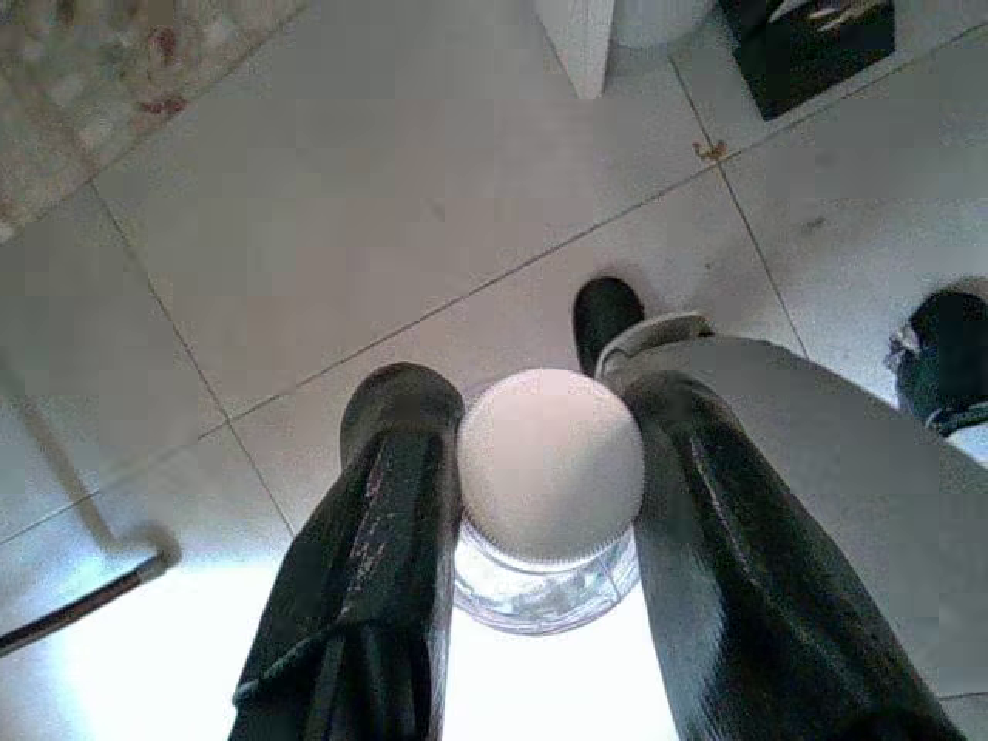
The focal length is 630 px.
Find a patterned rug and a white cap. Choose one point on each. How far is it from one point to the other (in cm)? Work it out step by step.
Patterned rug: pixel (98, 73), depth ~ 68.3 cm
White cap: pixel (550, 456), depth ~ 8.6 cm
Difference across the image ~ 55.7 cm
Depth difference = 68.3 - 8.6 = 59.7 cm
Total distance = sqrt(difference across the image**2 + depth difference**2) = sqrt(55.7**2 + 59.7**2) = 81.6 cm
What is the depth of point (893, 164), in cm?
56.0
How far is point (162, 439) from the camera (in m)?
0.758
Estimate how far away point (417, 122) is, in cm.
62.0
